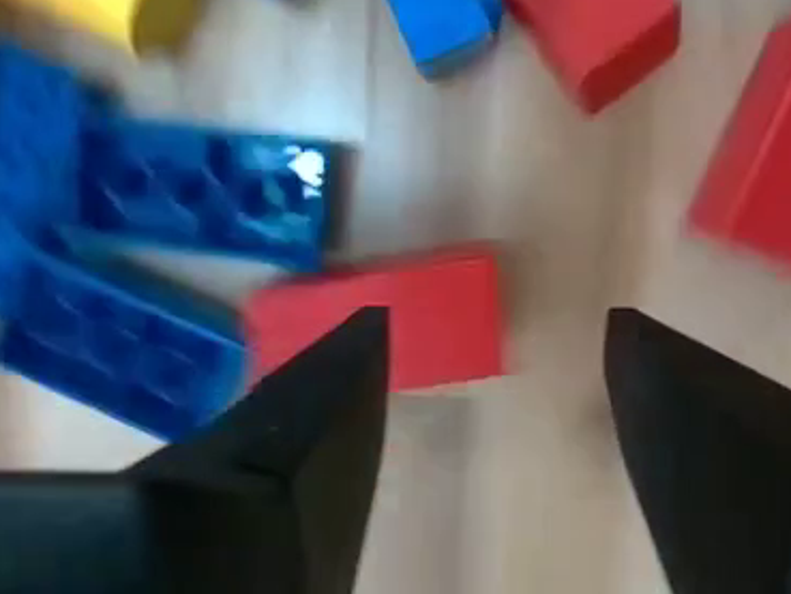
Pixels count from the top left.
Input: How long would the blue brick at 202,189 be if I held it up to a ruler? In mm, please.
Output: About 65 millimetres.
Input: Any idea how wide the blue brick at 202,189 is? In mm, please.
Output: About 30 millimetres.
